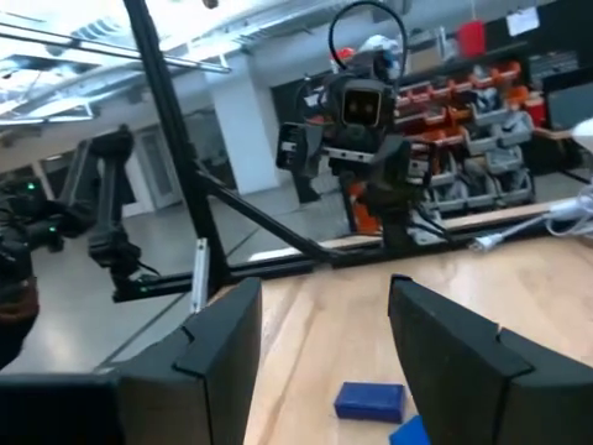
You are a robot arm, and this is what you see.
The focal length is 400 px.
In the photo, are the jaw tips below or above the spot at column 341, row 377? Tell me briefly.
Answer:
In the photo, the jaw tips are above the spot at column 341, row 377.
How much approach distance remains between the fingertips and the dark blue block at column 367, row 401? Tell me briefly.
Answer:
Around 18.9 centimeters forward.
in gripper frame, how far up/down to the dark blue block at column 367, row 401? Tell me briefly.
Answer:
It's 22.2 centimeters down.
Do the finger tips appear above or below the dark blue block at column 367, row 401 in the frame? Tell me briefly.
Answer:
In the frame, the finger tips are above the dark blue block at column 367, row 401.
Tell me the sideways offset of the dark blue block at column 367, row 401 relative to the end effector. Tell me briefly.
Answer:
Something like 6.4 centimeters right.
